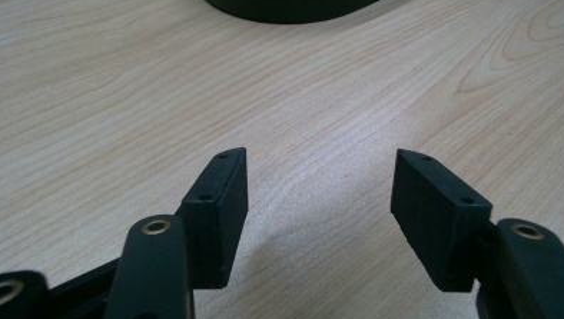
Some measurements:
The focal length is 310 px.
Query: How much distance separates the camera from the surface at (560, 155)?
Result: I'd estimate 5.5 in.
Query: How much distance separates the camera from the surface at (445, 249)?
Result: I'd estimate 2.8 in.
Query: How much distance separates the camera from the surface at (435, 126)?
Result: I'd estimate 5.9 in.
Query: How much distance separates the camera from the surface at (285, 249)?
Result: I'd estimate 4.7 in.
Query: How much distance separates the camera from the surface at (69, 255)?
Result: I'd estimate 4.8 in.
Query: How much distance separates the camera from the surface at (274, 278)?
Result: I'd estimate 4.5 in.
